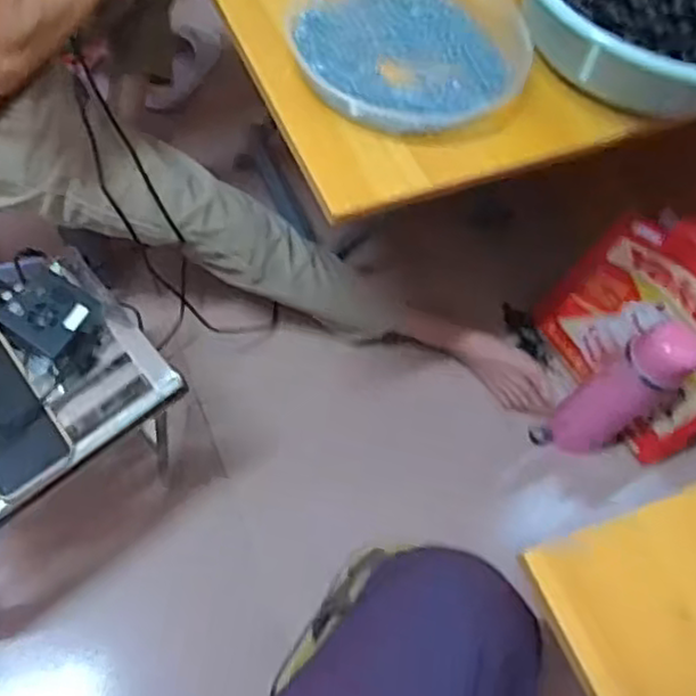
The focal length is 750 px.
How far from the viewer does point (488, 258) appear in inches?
48.29

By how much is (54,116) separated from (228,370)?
0.457 meters

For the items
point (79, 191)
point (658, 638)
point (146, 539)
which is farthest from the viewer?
point (146, 539)

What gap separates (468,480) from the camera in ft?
3.571

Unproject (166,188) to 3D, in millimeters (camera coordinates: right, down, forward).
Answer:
(-208, -183, 817)

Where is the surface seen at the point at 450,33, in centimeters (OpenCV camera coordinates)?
(9.5, -30.4, 70.9)

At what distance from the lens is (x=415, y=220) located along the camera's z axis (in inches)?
49.80

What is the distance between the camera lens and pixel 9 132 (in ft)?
2.255

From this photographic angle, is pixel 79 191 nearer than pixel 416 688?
No

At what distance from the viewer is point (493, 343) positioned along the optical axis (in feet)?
3.515

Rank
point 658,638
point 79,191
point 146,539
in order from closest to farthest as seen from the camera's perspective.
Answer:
1. point 658,638
2. point 79,191
3. point 146,539

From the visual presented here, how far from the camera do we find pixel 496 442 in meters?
1.089

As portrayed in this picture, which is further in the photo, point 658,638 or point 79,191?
point 79,191

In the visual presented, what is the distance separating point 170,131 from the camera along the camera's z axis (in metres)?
1.192

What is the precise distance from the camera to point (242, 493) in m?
0.996

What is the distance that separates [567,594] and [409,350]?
0.594 m

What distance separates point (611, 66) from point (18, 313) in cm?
60.6

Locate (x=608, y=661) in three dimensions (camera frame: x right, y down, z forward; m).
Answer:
(0.144, 0.176, 0.519)

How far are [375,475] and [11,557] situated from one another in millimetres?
486

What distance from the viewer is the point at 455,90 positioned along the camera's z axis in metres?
0.673

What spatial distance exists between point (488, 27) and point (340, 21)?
145mm

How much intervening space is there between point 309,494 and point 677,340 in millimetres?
499
